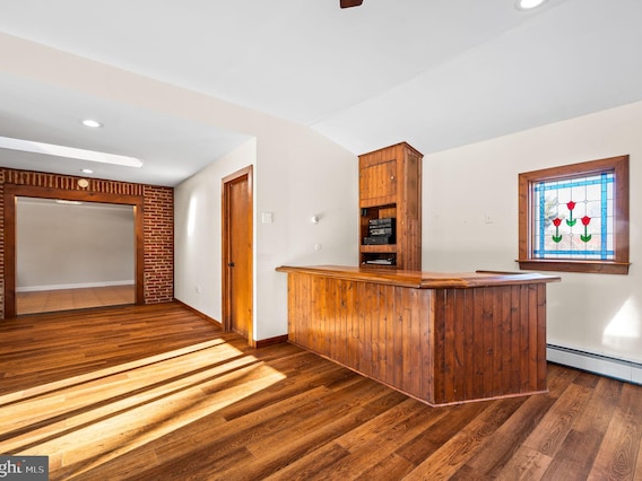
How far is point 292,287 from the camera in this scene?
3.60 m

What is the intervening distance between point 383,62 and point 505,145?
1.75 meters

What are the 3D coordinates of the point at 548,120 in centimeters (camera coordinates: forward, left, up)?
(289, -218, 115)

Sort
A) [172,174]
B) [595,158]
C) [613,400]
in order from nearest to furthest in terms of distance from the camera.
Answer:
[613,400], [595,158], [172,174]

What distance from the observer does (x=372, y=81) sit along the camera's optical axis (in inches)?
106

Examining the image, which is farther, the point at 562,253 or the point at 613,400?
the point at 562,253

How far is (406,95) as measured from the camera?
287 centimetres

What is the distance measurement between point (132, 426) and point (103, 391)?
2.28ft

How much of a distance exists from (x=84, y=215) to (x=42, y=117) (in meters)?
6.51

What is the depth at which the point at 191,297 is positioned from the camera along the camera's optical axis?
534cm

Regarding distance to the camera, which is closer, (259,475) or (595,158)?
(259,475)

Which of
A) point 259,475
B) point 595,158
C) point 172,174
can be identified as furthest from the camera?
point 172,174

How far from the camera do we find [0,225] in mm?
4860

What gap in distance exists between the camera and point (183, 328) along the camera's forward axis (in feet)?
14.2

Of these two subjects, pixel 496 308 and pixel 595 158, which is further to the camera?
pixel 595 158

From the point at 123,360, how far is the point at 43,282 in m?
6.80

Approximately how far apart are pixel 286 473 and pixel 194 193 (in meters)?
4.49

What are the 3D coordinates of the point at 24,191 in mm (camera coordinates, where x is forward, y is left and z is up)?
(5008, 4573, 761)

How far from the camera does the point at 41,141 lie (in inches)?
143

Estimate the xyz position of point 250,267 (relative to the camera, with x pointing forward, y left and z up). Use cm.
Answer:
(354, 78, -30)

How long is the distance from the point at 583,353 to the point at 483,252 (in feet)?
4.17

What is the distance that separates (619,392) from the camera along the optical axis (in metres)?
2.33

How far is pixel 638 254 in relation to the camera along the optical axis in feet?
8.15
